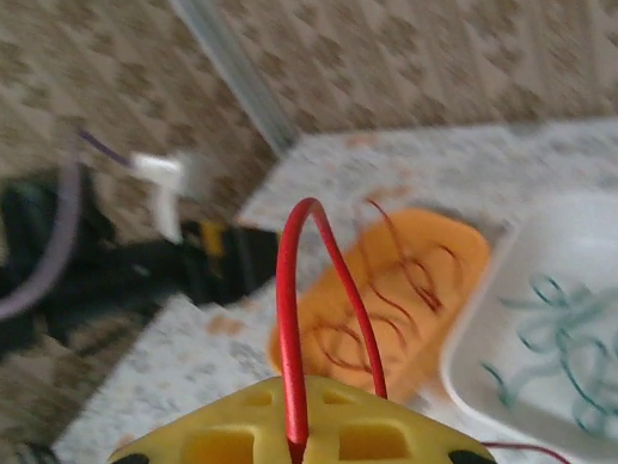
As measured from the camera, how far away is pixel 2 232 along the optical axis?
12.32 inches

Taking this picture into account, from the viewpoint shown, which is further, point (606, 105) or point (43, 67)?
point (43, 67)

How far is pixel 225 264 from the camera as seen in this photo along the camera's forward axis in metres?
0.37

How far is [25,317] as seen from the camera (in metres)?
0.32

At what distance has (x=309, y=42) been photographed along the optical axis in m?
0.78

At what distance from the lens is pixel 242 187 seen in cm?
97.2

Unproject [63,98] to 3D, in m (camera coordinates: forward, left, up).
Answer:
(0.712, 0.386, 0.210)

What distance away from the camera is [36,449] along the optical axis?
711 mm

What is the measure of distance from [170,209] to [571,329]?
1.219 feet

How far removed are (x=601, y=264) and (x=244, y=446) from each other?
1.579 feet

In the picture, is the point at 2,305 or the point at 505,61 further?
the point at 505,61

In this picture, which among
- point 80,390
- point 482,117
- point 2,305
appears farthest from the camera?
point 80,390

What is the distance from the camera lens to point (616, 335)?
0.41 metres

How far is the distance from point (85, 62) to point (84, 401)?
566mm

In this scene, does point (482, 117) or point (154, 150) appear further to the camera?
point (154, 150)

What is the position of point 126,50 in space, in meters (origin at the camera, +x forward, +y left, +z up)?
(0.771, 0.311, 0.308)

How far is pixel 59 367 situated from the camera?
2.462 ft

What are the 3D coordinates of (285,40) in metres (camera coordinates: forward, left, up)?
(0.807, 0.042, 0.336)

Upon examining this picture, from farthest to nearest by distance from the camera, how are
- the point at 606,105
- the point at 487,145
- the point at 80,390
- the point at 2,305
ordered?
the point at 80,390 → the point at 487,145 → the point at 606,105 → the point at 2,305

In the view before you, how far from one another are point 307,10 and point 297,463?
769 millimetres

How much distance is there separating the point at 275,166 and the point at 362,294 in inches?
20.48

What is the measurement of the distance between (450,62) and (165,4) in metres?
0.51

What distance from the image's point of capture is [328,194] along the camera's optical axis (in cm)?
77.5
